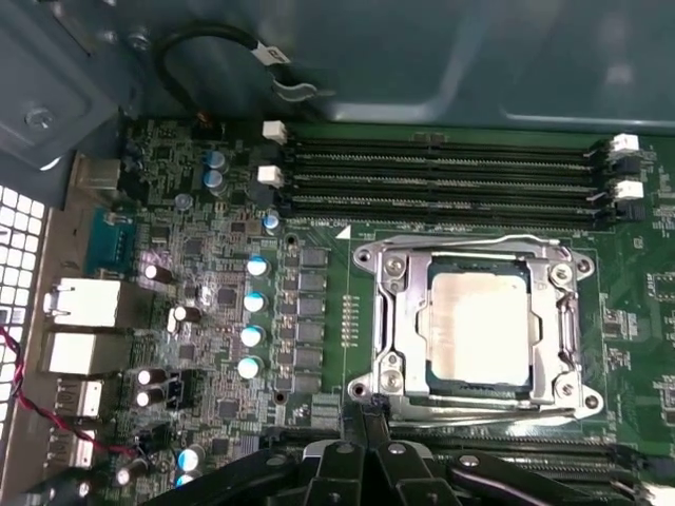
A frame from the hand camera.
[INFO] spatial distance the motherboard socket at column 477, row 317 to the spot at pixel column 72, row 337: 154 mm
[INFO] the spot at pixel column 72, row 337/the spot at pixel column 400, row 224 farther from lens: the spot at pixel column 400, row 224
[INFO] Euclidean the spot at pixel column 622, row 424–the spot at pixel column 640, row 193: 94 mm
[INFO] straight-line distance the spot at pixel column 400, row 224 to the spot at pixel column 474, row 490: 111 mm
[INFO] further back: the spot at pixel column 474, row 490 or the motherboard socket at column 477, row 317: the motherboard socket at column 477, row 317
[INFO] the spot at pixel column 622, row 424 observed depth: 167 mm
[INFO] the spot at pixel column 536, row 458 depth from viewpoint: 163 mm
